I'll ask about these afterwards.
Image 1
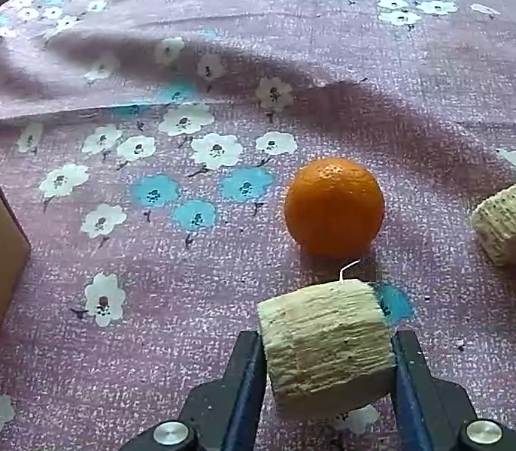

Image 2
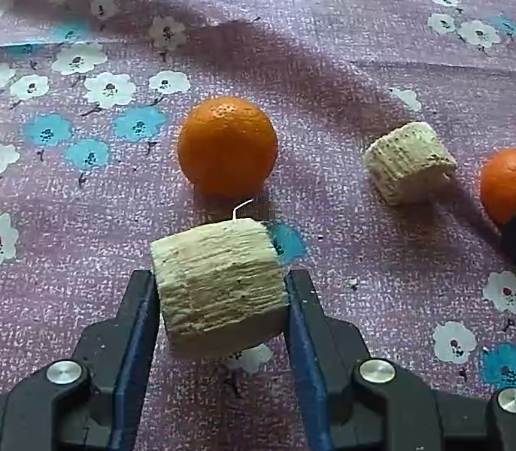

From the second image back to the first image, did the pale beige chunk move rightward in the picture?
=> Yes
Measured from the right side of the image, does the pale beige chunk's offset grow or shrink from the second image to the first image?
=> Shrink
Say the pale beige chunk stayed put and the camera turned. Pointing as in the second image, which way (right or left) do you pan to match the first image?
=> Left
